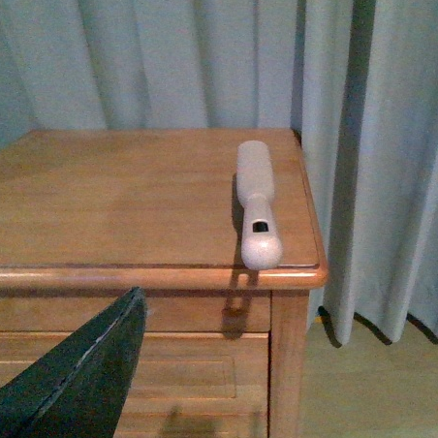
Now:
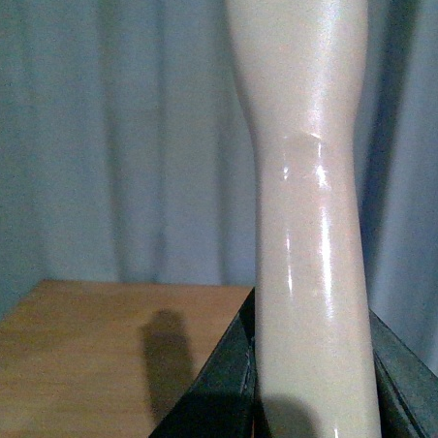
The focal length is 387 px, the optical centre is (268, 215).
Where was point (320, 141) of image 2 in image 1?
moved
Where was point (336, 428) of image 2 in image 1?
moved
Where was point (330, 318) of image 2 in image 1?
moved
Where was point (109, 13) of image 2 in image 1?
out of view
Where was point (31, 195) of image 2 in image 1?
[128, 25]
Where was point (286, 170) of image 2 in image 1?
moved
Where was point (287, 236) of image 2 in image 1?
moved
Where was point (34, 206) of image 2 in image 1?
[132, 38]
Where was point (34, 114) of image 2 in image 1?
out of view
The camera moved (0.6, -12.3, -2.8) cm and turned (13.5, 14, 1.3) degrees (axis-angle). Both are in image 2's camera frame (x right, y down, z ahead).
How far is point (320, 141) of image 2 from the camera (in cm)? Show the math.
Match in image 1: it moved, so can't triangulate
Depth by eye: about 8.6 cm
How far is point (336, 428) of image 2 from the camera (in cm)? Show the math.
Match in image 1: it moved, so can't triangulate
Depth by eye: about 6.6 cm
